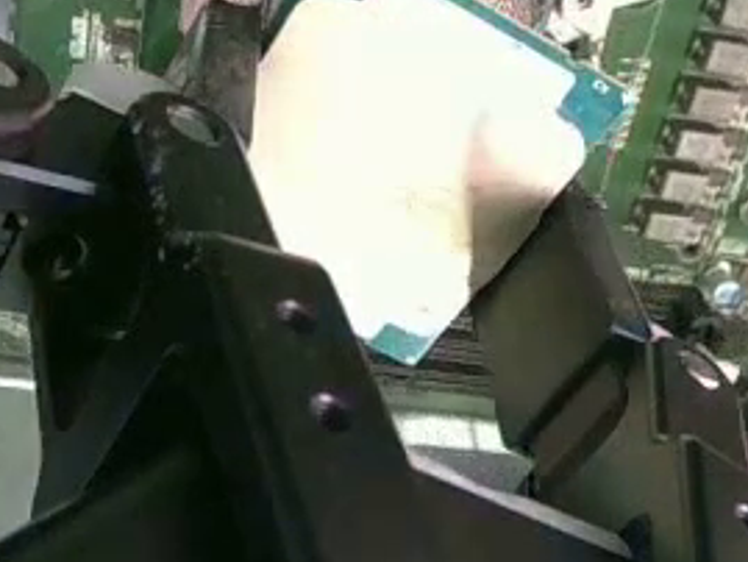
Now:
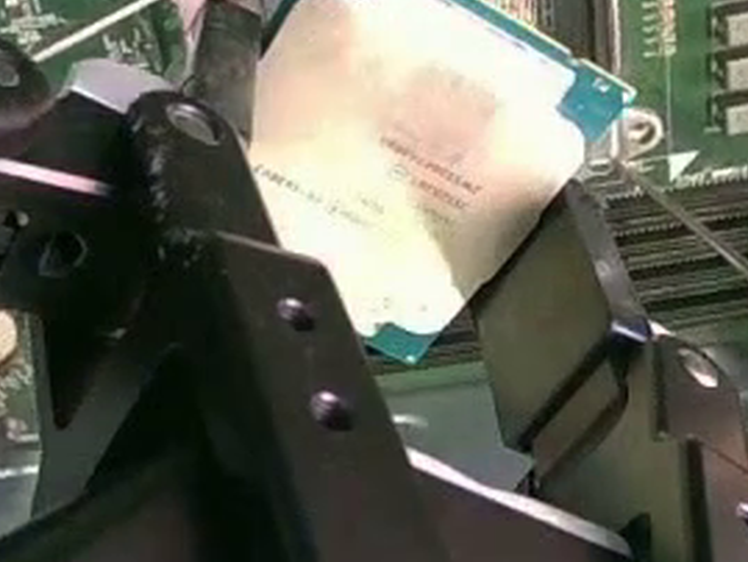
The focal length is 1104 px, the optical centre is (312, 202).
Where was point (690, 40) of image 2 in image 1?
[640, 141]
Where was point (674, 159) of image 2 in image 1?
hidden
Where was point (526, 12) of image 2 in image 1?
hidden
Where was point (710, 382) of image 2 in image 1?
on the gripper
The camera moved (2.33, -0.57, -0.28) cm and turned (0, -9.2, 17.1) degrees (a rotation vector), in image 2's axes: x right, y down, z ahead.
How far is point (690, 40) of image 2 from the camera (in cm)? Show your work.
In image 1: (640, 141)
Lens distortion: small
With the camera's turn undone = (640, 141) rotated by (0, 9.2, -17.1) degrees = (806, 10)
Parallax in x = 806 - 690 = 116 px
Pixels from centre = 806 - 312 = 494 px
Depth = (focal length * move right - pixels from centre * move ahead) / parallax = (1104 * 2.33 - 494 * (-0.28)) / 116 = (2572.32 - (-138.32)) / 116 = 2710.64 / 116 = 23.4 cm
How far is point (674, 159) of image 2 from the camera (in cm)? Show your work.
In image 1: hidden, so can't triangulate
Depth by eye ≈ 25.2 cm
